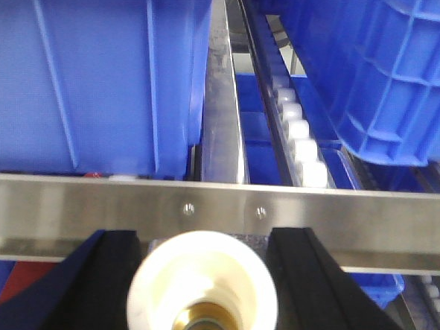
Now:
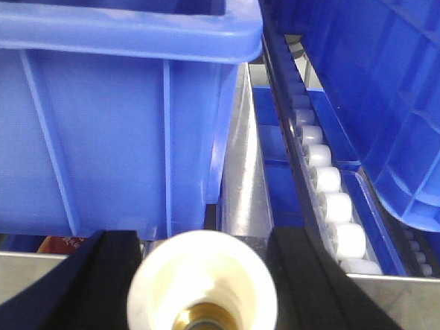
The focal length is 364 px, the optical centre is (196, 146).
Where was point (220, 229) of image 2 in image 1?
[202, 165]
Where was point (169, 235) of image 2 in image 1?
[157, 171]
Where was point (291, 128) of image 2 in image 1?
[268, 93]
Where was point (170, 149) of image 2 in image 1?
[156, 83]
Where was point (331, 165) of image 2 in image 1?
[303, 120]
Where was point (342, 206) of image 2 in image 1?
[311, 151]
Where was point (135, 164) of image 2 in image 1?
[127, 99]
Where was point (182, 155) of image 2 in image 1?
[165, 90]
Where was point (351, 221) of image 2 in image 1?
[318, 163]
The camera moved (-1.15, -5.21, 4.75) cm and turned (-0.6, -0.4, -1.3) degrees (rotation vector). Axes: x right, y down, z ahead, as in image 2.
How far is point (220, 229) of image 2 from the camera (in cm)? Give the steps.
Same point in image 1: (202, 165)
Lens distortion: small
Without the rotation = (202, 165) rotated by (0.6, 0.4, 1.3) degrees = (204, 161)
Shift in y = 161 - 229 = -68 px
Pixels from centre = 161 - 146 = 15 px
Depth = (focal length * move down - pixels from centre * move ahead) / shift = (364 * (-5.21) - 15 * 4.75) / (-68) = (-1896.44 - 71.25) / (-68) = -1967.69 / (-68) = 28.9 cm
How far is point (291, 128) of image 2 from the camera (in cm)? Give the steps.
Same point in image 1: (268, 93)
Lens distortion: small
Without the rotation = (268, 93) rotated by (0.6, 0.4, 1.3) degrees = (272, 91)
Shift in y = 91 - 128 = -37 px
Pixels from centre = 91 - 146 = -55 px
Depth = (focal length * move down - pixels from centre * move ahead) / shift = (364 * (-5.21) - (-55) * 4.75) / (-37) = (-1896.44 - (-261.25)) / (-37) = -1635.19 / (-37) = 44.2 cm
